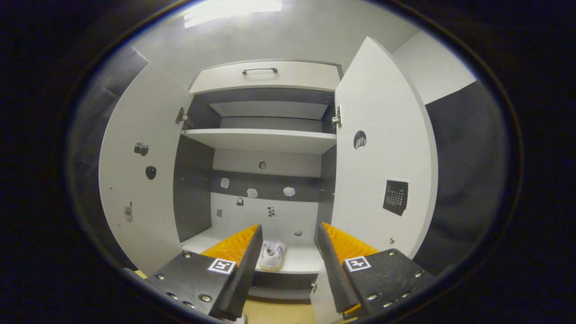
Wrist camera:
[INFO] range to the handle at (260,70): 36.7 cm
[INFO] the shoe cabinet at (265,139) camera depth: 42.7 cm
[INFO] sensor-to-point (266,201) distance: 59.7 cm
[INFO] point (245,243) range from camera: 10.0 cm
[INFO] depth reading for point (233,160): 62.1 cm
